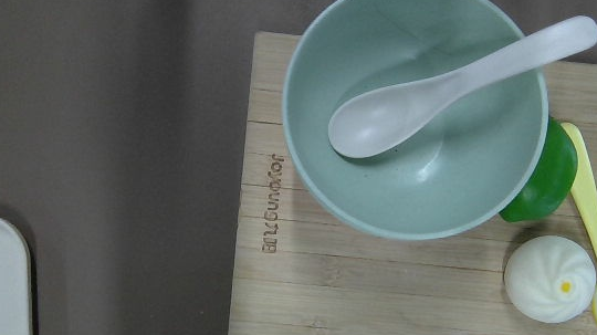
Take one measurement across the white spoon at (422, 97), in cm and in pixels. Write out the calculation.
True size ≈ 14.5 cm
Endpoints: (331, 143), (584, 17)
Size in pixels = √((584 − 331)² + (143 − 17)²) = 283 px
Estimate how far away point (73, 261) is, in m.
0.379
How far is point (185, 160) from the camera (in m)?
0.377
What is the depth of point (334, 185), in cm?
28.4
